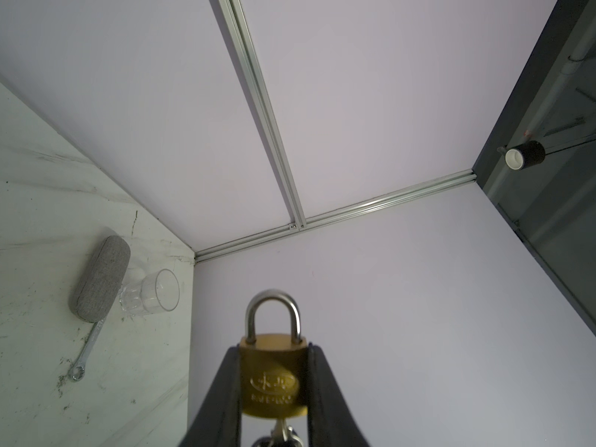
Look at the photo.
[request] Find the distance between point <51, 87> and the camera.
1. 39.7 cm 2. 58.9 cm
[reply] 1. 39.7 cm
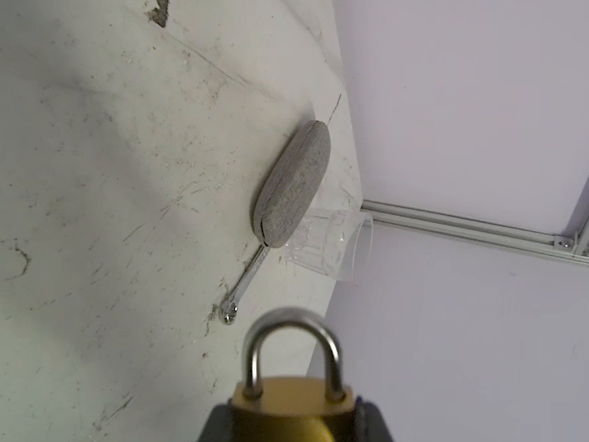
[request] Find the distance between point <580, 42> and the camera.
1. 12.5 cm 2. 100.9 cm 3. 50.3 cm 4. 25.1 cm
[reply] 3. 50.3 cm
